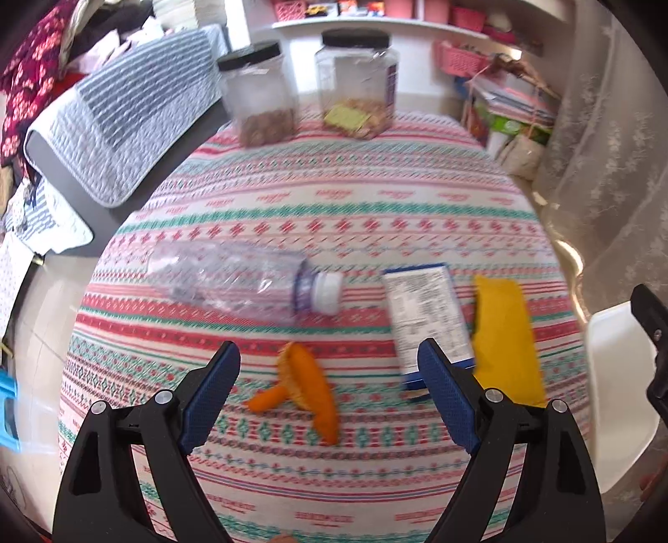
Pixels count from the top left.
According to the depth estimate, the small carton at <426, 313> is one hundred seventy-eight millimetres from the camera.
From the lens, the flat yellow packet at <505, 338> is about one hundred sixty-five millimetres away.
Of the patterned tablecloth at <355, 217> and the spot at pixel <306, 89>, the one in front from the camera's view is the patterned tablecloth at <355, 217>.
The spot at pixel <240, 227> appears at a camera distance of two hundred sixty-two millimetres.
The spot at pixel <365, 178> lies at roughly two hundred eighty-five millimetres from the camera.
